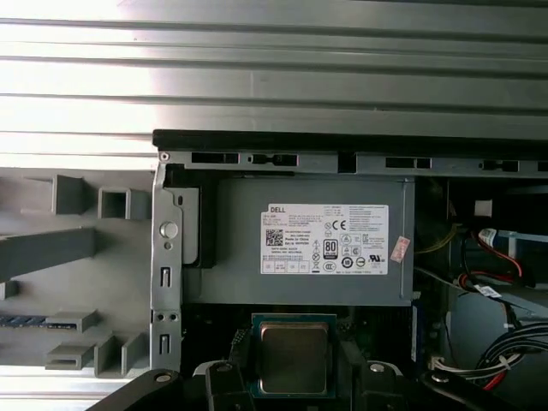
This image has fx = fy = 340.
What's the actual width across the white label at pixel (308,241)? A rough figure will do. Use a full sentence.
A gripper closing on the white label at pixel (308,241) needs an opening of about 4 centimeters.

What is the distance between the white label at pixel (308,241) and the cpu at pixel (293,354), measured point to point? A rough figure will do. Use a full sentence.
From the white label at pixel (308,241) to the cpu at pixel (293,354) it is 7 centimeters.

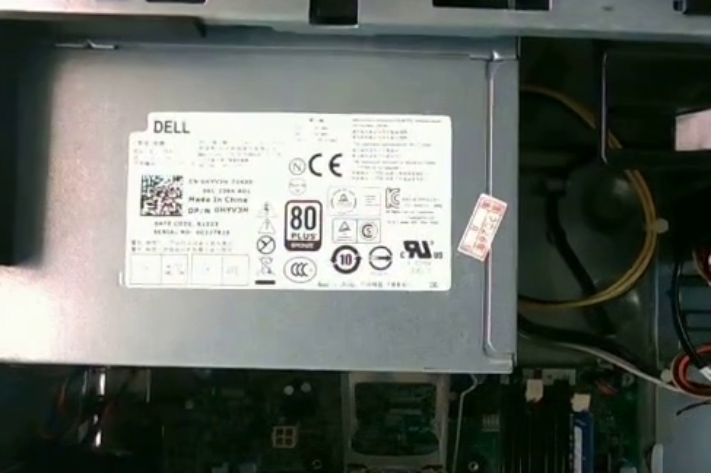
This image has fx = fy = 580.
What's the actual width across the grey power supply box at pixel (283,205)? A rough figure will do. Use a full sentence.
A gripper closing on the grey power supply box at pixel (283,205) needs an opening of about 8 centimeters.

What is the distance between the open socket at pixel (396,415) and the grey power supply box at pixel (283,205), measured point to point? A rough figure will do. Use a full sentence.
From the open socket at pixel (396,415) to the grey power supply box at pixel (283,205) it is 16 centimeters.

